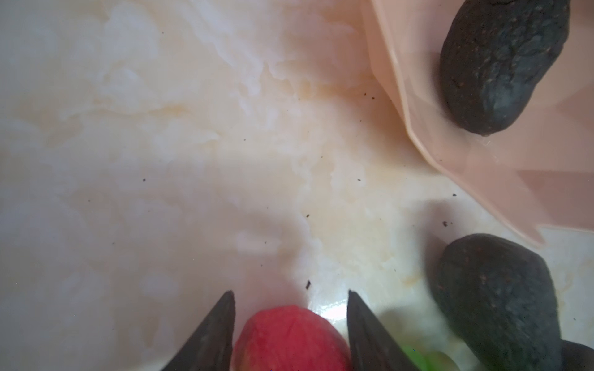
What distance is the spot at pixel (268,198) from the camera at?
About 4.8 inches.

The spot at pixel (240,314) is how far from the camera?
About 4.5 inches.

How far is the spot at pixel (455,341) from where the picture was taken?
About 6.0 inches.

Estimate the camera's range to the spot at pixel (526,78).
About 4.6 inches.

